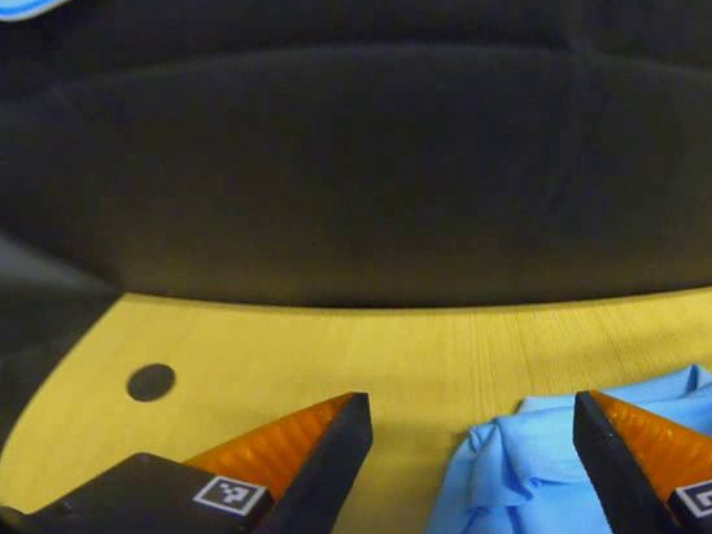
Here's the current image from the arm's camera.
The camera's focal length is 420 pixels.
Please tell me the depth of pixel 180,452 as seen from the camera.
A. 2.43 m
B. 1.14 m
C. 0.53 m
D. 0.25 m
D

How much more distant from the viewpoint is pixel 254,163 than pixel 590,4?
A. 0.11 m
B. 0.05 m
C. 0.07 m
D. 0.03 m
A

delta depth pixel 658,318 vs pixel 178,7?
A. 0.06 m
B. 0.10 m
B

Camera distance of pixel 310,176?
A. 0.44 m
B. 0.26 m
B

